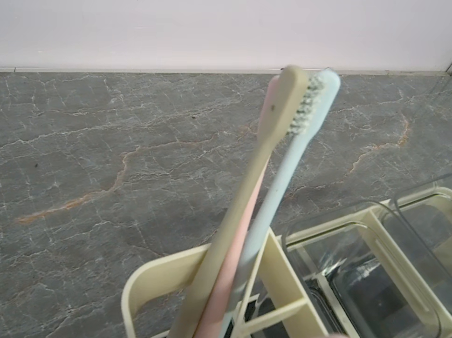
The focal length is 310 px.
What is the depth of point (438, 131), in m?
0.457
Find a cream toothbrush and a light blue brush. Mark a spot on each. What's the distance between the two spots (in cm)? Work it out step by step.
Cream toothbrush: pixel (283, 115), depth: about 10.7 cm
Light blue brush: pixel (323, 88), depth: about 10.6 cm
Difference in the image plane: about 1.6 cm
Depth difference = 10.7 - 10.6 = 0.1 cm
Distance = sqrt(difference in the image plane^2 + depth difference^2) = sqrt(1.6^2 + 0.1^2) = 1.6 cm
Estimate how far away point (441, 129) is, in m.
0.465
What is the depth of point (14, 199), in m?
0.257
